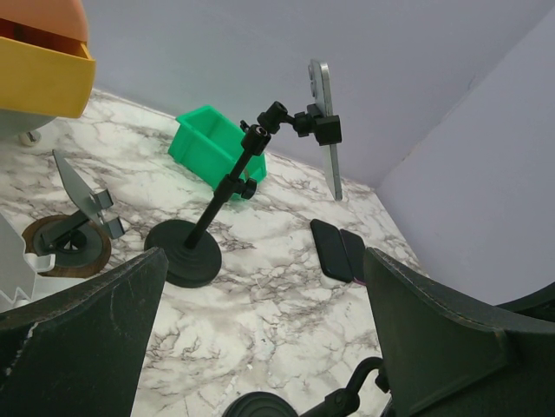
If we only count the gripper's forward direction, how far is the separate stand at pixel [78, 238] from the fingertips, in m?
around 0.154 m
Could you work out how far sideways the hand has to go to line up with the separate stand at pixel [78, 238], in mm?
left 234 mm
